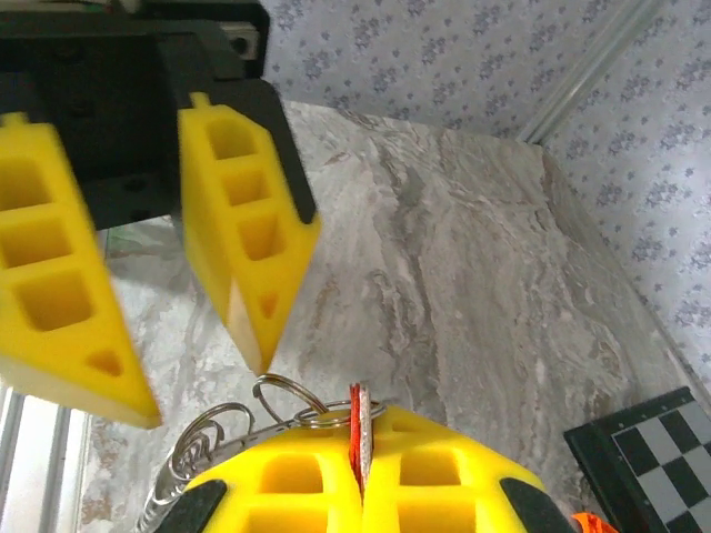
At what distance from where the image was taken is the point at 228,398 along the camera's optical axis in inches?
14.17

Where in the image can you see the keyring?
(198,453)

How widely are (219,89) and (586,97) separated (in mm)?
861

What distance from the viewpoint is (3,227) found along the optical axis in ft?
0.251

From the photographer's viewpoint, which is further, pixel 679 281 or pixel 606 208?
pixel 606 208

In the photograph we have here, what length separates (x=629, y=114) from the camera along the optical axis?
0.713m

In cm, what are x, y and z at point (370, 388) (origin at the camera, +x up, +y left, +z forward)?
(-11.5, -1.3, 41.1)

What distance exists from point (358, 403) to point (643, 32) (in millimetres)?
870

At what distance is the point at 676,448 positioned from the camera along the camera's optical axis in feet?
1.466

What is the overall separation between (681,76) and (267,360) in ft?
2.632

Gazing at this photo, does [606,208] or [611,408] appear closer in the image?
[611,408]

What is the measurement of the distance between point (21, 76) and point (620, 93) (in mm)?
859

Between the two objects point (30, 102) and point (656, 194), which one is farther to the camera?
point (656, 194)

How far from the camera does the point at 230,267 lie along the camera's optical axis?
3.83 inches

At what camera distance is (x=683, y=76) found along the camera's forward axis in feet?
2.096

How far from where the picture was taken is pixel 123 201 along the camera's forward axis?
0.440ft

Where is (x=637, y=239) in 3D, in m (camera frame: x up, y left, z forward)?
(0.045, -0.451, 0.693)

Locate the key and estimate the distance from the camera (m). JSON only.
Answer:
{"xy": [358, 413], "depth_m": 0.076}

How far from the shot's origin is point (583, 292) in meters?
0.611
